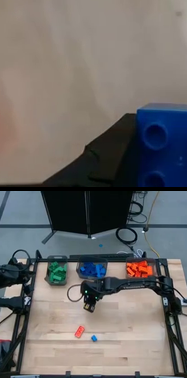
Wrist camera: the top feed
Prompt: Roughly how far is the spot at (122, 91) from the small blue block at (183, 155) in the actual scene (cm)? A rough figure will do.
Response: 12 cm.

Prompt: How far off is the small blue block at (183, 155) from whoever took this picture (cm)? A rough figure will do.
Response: 9 cm.

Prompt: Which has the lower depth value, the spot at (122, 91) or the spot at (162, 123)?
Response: The spot at (162, 123).

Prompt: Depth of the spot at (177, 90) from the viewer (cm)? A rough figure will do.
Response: 20 cm.

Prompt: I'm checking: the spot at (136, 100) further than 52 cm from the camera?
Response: No.

